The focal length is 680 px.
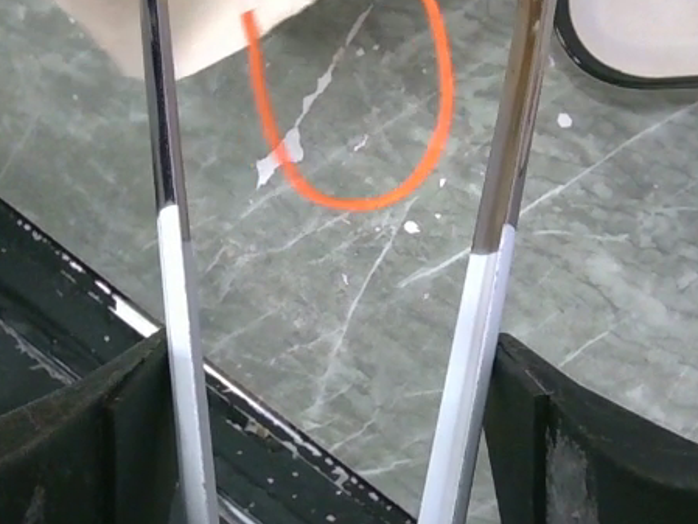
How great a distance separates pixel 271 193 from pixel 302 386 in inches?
4.37

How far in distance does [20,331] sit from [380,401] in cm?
22.8

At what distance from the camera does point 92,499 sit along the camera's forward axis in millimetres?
95

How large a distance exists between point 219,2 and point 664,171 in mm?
224

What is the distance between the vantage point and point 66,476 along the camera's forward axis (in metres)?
0.087

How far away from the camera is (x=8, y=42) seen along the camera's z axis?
0.408m

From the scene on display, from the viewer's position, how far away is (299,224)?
0.377 meters

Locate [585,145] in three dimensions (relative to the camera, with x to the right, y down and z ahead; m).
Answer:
(0.119, -0.059, 0.336)

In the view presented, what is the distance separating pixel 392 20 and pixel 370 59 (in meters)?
0.023

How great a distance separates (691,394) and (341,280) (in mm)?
191

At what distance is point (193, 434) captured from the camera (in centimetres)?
12.5

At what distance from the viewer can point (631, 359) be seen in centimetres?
34.3

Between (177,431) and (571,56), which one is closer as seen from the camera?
(177,431)

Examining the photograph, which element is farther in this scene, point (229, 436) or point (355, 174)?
point (229, 436)

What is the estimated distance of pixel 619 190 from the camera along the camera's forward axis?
13.18 inches

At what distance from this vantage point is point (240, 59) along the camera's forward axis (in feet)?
1.228

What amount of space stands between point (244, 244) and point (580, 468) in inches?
12.60

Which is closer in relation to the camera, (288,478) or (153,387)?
(153,387)

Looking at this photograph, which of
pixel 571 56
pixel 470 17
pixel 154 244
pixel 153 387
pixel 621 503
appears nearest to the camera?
pixel 621 503

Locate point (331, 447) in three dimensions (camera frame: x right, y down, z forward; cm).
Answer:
(-1.0, 10.6, 38.7)

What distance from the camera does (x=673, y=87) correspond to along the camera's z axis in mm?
309

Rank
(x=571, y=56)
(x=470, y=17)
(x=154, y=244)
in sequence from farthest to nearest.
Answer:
(x=154, y=244) > (x=470, y=17) > (x=571, y=56)

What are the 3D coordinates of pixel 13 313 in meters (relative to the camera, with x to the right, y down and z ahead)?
(-0.209, 0.032, 0.423)
